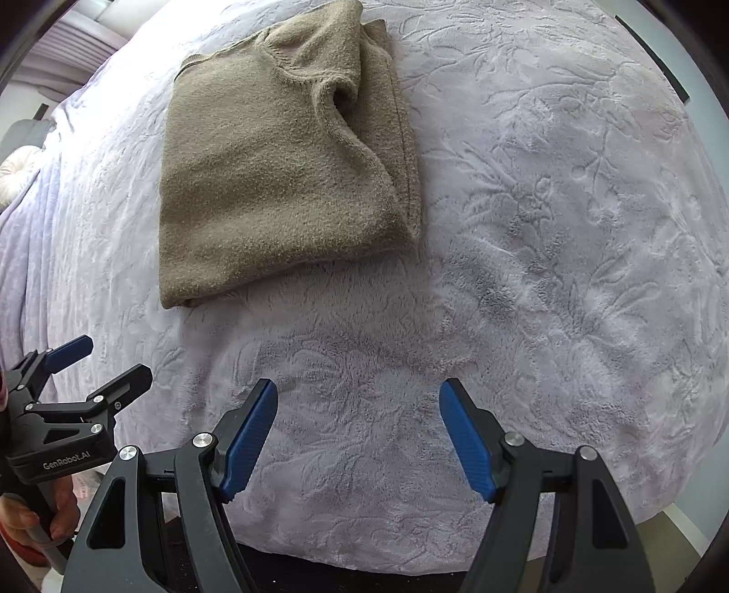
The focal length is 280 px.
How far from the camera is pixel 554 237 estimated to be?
12.3 cm

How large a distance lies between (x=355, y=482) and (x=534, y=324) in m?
0.144

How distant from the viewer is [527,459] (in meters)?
0.060

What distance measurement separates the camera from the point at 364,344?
0.509 ft

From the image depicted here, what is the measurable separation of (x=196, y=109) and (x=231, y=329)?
0.193 m

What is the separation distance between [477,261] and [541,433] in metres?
0.104

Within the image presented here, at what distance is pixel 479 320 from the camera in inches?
5.43

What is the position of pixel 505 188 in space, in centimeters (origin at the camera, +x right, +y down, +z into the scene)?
(8.0, -6.6, 12.9)

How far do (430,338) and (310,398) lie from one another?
82mm

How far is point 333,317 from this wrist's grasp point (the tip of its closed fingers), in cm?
4.7

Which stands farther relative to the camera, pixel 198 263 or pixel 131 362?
pixel 131 362

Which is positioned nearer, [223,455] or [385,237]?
[223,455]

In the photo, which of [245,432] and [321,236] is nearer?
[245,432]

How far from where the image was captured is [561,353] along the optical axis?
0.406 feet

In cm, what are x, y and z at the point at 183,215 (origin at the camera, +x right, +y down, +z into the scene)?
(-13.1, -6.9, 17.1)

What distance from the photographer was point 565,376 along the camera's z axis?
12.1 cm

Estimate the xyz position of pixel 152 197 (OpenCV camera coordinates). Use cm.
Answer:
(-24.1, -12.9, 24.2)

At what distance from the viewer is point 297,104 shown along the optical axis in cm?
13.6

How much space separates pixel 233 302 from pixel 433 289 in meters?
0.135

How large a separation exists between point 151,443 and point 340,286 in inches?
11.48

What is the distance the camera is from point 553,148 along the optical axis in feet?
0.381

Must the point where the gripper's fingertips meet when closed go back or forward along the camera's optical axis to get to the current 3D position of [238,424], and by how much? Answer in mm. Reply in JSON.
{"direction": "back", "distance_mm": 49}

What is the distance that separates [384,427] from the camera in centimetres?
15.2

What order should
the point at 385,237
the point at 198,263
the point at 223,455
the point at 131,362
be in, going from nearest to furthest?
the point at 223,455 < the point at 385,237 < the point at 198,263 < the point at 131,362

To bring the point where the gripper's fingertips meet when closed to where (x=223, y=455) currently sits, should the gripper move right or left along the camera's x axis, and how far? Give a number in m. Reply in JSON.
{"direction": "left", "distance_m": 0.040}

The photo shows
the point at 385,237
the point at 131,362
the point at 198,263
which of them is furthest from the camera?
the point at 131,362

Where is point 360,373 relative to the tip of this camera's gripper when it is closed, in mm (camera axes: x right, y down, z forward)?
(-1, 1, 27)
